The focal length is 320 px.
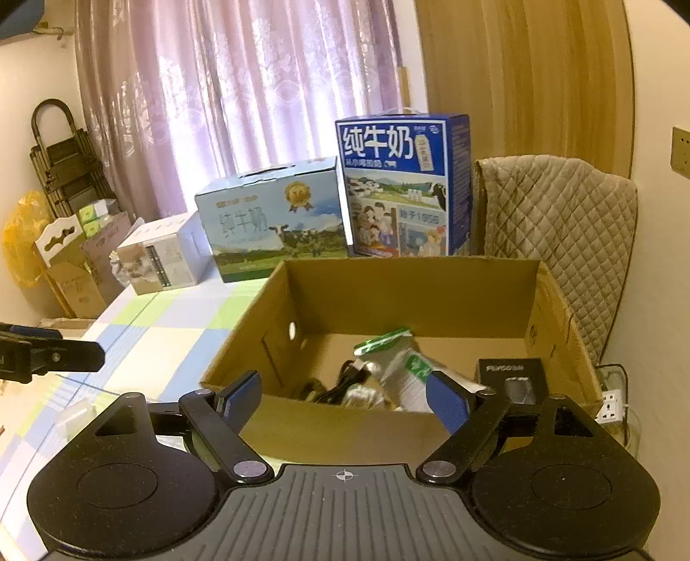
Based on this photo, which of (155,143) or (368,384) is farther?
(155,143)

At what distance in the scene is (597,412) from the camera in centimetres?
17.9

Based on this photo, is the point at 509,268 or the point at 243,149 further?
the point at 243,149

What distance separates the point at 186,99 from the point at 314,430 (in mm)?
1663

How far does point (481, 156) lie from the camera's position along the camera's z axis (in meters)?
0.549

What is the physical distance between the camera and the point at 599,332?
638mm

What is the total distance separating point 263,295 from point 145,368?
29.2 centimetres

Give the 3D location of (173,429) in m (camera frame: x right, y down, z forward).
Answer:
(-0.050, 0.038, 0.080)

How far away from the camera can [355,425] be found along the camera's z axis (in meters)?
0.234

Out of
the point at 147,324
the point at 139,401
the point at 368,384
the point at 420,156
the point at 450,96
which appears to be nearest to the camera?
the point at 139,401

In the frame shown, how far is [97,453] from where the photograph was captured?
50 millimetres

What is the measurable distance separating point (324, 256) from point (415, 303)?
258mm

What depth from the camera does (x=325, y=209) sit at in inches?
22.09

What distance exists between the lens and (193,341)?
513 mm

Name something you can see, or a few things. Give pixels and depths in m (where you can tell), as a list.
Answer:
- power strip (610,406): 0.493 m
- black cable (345,384)
- open cardboard box (410,263): 0.381 m
- silver-green pouch (406,367): 0.337 m
- quilted chair (560,229): 0.549 m
- small black box (511,376): 0.310 m

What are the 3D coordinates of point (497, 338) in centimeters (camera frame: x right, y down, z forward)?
(21.4, 5.5, 41.7)

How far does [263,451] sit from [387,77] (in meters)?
1.359

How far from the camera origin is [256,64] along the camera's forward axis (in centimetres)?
114.8
